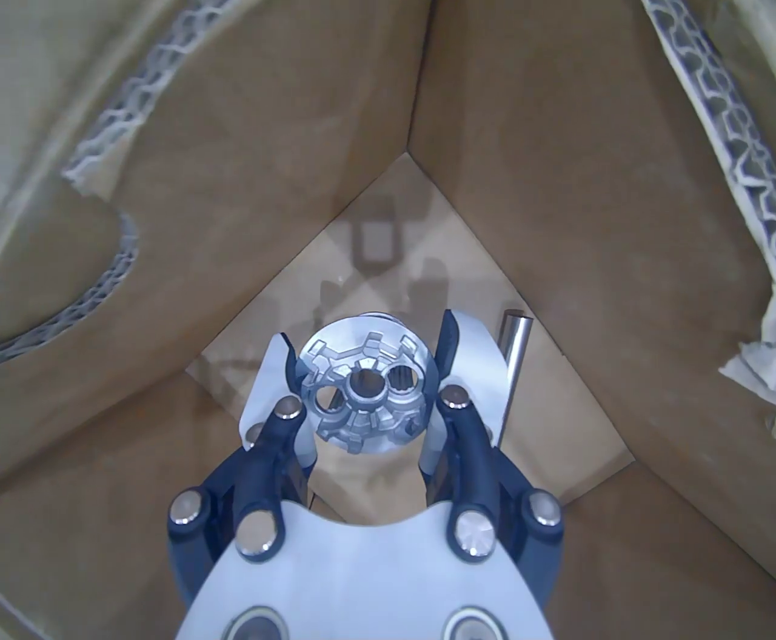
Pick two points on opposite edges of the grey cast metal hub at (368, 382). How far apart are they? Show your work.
Real size ≈ 5.2 cm
Edge pixels: (347, 318), (391, 449)
Size in pixels = √((391 - 347)² + (449 - 318)²) = 138 px
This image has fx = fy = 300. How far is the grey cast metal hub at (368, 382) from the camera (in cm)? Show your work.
Distance = focal length × real size / size in pixels = 300 × 5.2 / 138 = 11.3 cm
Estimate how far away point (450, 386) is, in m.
0.089
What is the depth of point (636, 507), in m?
0.199
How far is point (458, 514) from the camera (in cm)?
5.8
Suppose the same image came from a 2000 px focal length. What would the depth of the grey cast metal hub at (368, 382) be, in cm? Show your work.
Distance = focal length × real size / size in pixels = 2000 × 5.2 / 138 = 75.4 cm
